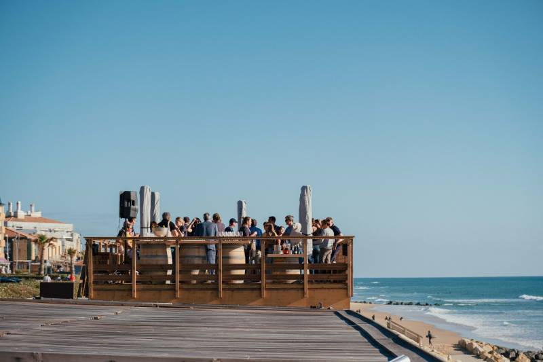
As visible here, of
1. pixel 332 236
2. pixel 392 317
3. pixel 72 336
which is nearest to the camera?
pixel 72 336

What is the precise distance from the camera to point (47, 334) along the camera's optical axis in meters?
7.89

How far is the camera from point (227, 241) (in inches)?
576

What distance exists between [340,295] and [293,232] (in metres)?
1.64

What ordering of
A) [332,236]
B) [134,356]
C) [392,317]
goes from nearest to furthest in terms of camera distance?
[134,356]
[332,236]
[392,317]

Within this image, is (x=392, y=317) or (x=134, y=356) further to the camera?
(x=392, y=317)

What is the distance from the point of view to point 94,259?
15188 millimetres

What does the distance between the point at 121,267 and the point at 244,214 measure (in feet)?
21.5

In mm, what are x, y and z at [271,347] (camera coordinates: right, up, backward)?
(-3, -1505, -7090)

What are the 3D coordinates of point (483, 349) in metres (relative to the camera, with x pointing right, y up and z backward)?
(10.82, -8.59, -39.97)

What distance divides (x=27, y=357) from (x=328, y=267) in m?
8.78

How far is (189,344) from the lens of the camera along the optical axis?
7273 millimetres

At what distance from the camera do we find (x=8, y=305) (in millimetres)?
11555

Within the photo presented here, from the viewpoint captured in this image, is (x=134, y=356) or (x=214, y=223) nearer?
(x=134, y=356)

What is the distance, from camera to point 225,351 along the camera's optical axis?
265 inches

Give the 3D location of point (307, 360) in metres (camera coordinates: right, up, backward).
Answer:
(0.28, -1.44, -6.26)

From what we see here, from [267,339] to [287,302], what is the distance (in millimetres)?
6670

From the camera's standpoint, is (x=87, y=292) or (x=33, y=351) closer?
(x=33, y=351)

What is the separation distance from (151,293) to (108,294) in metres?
0.85

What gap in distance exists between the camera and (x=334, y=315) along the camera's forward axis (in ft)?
37.2

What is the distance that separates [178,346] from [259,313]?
443 cm

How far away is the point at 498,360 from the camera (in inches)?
1439

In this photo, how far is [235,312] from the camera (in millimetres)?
11406
